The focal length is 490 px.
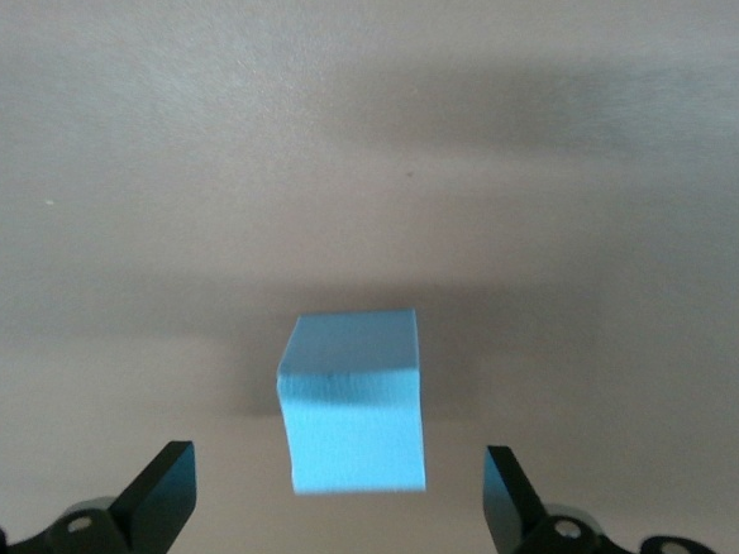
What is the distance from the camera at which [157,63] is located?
20.9 centimetres

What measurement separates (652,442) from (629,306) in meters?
0.082

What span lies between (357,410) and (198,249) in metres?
0.112

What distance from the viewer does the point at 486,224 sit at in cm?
22.5

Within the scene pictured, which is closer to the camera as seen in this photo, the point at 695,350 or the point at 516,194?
the point at 516,194

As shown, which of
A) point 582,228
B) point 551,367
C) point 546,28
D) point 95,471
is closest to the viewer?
point 546,28

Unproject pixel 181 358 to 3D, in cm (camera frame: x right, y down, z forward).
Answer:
(-9.8, 4.2, 25.3)

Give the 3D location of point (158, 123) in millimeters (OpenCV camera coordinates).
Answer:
(-93, -68, 216)

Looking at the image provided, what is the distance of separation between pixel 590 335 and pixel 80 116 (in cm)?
25.8

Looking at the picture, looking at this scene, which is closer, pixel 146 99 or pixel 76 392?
pixel 146 99

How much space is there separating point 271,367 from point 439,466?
0.108 m

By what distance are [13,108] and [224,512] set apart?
0.236 metres

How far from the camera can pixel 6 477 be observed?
0.930 ft

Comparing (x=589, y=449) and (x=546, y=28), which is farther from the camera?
(x=589, y=449)

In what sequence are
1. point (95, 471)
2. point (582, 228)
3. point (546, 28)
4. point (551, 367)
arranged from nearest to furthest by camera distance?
point (546, 28) < point (582, 228) < point (551, 367) < point (95, 471)

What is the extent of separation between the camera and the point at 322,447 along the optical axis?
190 mm

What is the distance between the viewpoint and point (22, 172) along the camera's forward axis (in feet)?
0.741

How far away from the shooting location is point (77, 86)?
0.213m

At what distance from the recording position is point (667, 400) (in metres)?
0.249

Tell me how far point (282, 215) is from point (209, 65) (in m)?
0.070

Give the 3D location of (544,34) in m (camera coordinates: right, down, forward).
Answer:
(0.071, -0.098, 0.199)

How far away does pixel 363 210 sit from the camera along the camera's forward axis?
22.5 centimetres

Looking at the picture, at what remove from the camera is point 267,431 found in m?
0.266
